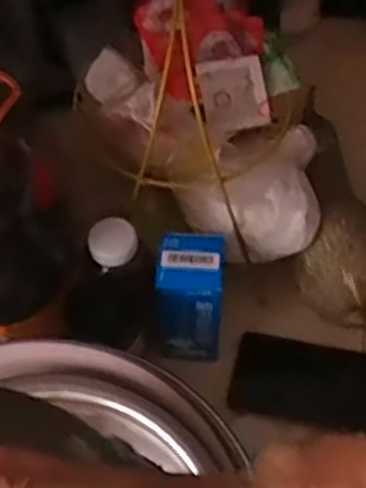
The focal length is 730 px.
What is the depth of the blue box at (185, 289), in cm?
64.7
